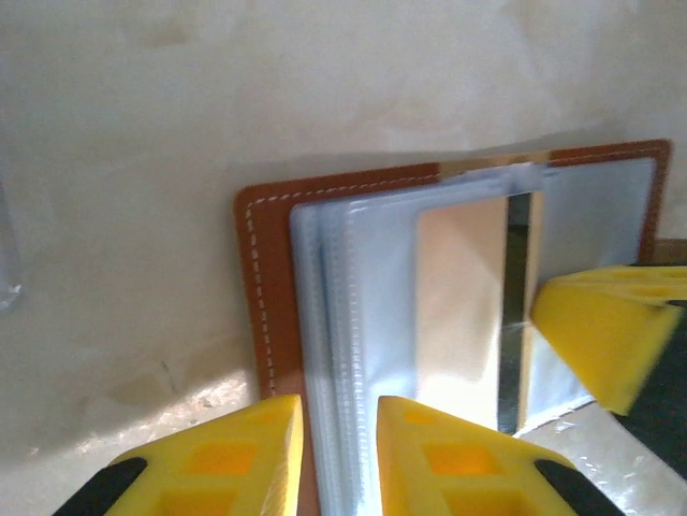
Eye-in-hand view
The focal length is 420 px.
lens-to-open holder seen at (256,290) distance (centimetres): 9.6
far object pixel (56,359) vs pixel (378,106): pixel (378,106)
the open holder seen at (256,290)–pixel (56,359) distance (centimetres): 4.3
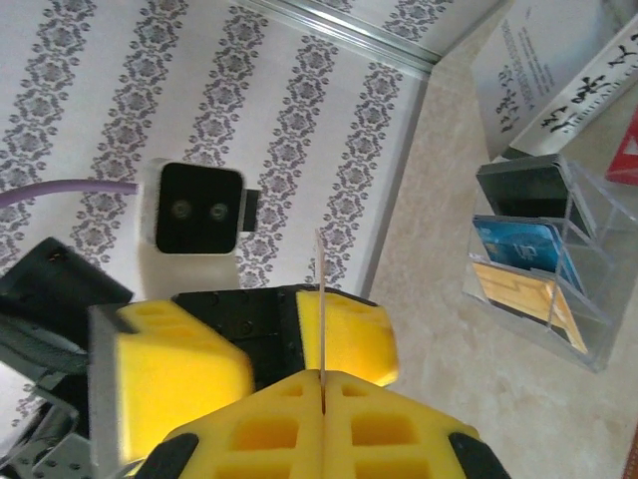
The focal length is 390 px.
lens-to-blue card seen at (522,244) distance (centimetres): 27.5
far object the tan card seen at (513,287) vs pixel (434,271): pixel (434,271)
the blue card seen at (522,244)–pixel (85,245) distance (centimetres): 63.6
